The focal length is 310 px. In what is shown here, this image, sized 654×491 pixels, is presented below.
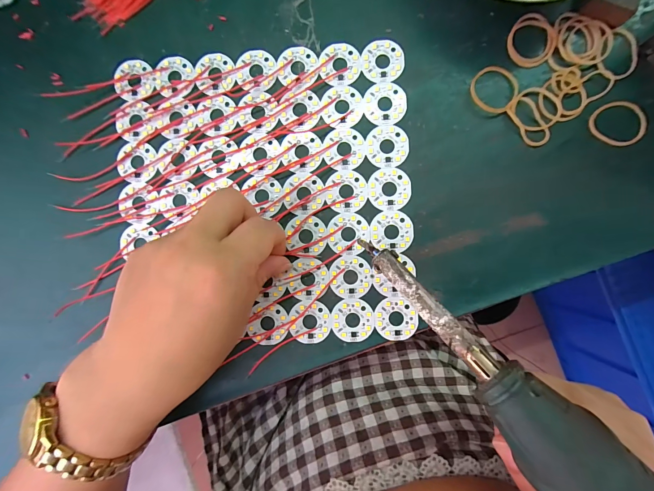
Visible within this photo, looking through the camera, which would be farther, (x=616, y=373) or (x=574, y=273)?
(x=616, y=373)

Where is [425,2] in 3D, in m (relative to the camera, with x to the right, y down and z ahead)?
(0.072, -0.177, 0.225)

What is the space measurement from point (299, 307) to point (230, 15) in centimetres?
22.1

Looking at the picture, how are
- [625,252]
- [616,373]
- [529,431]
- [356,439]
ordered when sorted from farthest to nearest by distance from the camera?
[616,373] > [356,439] > [625,252] > [529,431]

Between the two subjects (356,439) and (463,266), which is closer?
(463,266)

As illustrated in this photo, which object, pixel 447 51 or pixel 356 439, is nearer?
pixel 447 51

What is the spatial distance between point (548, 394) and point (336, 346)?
0.408ft

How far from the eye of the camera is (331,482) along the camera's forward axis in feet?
0.807

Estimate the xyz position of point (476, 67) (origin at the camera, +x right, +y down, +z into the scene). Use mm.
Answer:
(106, -127, 221)

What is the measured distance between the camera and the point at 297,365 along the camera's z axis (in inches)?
8.80

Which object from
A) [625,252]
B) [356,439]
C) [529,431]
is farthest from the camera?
[356,439]

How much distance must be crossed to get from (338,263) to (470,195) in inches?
4.18

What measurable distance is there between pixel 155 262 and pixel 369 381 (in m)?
0.224

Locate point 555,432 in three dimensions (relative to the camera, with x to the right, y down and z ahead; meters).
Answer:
(0.097, 0.080, 0.132)

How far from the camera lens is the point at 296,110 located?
0.743 feet

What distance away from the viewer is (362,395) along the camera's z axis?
0.285m

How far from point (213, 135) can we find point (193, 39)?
2.95 inches

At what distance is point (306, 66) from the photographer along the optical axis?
0.226 m

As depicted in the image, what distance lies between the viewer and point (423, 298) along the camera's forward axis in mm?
168

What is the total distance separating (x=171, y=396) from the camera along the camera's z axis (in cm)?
15.9

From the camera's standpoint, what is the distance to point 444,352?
0.325m

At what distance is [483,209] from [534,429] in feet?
0.452

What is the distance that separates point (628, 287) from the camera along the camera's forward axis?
67.1cm
